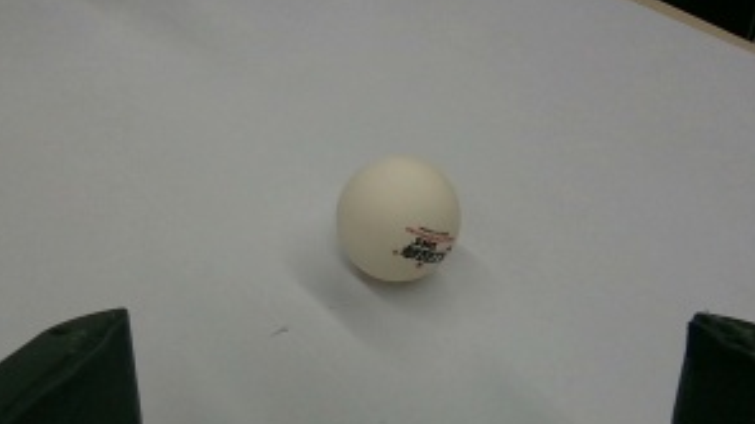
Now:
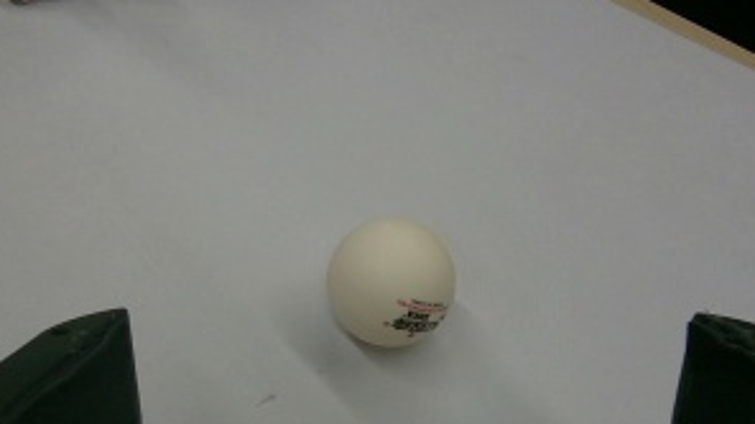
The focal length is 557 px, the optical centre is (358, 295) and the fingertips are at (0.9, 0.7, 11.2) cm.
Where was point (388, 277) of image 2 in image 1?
[396, 208]
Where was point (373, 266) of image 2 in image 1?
[381, 198]
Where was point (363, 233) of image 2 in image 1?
[370, 170]
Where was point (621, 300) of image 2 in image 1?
[621, 255]
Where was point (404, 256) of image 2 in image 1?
[411, 187]
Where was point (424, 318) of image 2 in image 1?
[432, 246]
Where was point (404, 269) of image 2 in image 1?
[411, 200]
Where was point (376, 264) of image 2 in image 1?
[384, 196]
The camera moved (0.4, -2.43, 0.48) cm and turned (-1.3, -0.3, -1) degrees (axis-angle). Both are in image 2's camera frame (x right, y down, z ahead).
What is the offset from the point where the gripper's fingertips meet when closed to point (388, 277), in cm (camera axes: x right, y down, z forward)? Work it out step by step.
Match in image 1: (396, 208)
Lens distortion: small
With the camera's turn undone = (396, 208) rotated by (1.3, 0.3, 1) degrees = (401, 196)
Shift in y = 196 − 277 = -81 px
Pixels from centre = 196 − 295 = -99 px
Depth = (focal length × move down − pixels from centre × move ahead) ÷ shift = (557 × (-2.43) − (-99) × 0.48) ÷ (-81) = (-1353.51 − (-47.52)) ÷ (-81) = -1305.99 ÷ (-81) = 16.1 cm
Right of the camera = (x − centre x) × depth ÷ focal length = (388 − 358) × 16.1 ÷ 557 = 0.9 cm
Down from the camera = (y − centre y) × depth ÷ focal length = (277 − 295) × 16.1 ÷ 557 = -0.5 cm
Offset = (right, down, depth) − fingertips = (0.9, -0.5, 16.1) − (0.9, 0.7, 11.2) = (0.0, -1.2, 4.9) cm
Between the fingers? no
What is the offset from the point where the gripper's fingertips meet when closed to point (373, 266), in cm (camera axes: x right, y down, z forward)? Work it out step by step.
Match in image 1: (381, 198)
Lens distortion: small
With the camera's turn undone = (381, 198) rotated by (1.3, 0.3, 1) degrees = (386, 185)
Shift in y = 185 − 266 = -81 px
Pixels from centre = 185 − 295 = -110 px
Depth = (focal length × move down − pixels from centre × move ahead) ÷ shift = (557 × (-2.43) − (-110) × 0.48) ÷ (-81) = (-1353.51 − (-52.8)) ÷ (-81) = -1300.71 ÷ (-81) = 16.1 cm
Right of the camera = (x − centre x) × depth ÷ focal length = (373 − 358) × 16.1 ÷ 557 = 0.4 cm
Down from the camera = (y − centre y) × depth ÷ focal length = (266 − 295) × 16.1 ÷ 557 = -0.8 cm
Offset = (right, down, depth) − fingertips = (0.4, -0.8, 16.1) − (0.9, 0.7, 11.2) = (-0.5, -1.5, 4.9) cm
Between the fingers? no
